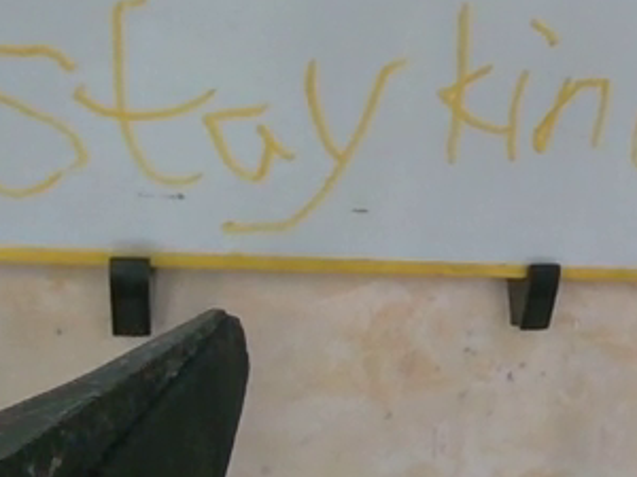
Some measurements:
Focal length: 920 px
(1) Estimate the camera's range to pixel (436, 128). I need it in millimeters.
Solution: approximately 328 mm
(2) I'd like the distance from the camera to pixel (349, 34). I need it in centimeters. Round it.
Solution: approximately 31 cm
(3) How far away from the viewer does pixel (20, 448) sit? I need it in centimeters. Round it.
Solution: approximately 10 cm
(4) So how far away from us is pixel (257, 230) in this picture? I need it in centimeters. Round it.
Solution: approximately 35 cm
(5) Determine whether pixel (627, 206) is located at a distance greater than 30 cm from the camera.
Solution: yep
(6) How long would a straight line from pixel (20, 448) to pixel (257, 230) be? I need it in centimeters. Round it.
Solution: approximately 25 cm
